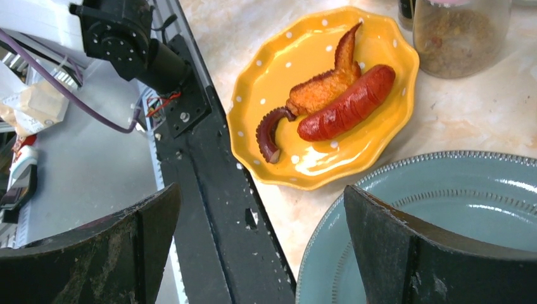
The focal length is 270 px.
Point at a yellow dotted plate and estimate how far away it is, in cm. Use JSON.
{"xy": [304, 57], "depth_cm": 30.5}
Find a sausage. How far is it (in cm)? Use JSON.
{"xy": [347, 101], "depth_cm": 22.9}
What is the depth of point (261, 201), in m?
0.28
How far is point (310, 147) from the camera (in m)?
0.26
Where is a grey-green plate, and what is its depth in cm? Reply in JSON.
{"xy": [443, 202], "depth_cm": 19.1}
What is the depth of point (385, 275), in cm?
9.9
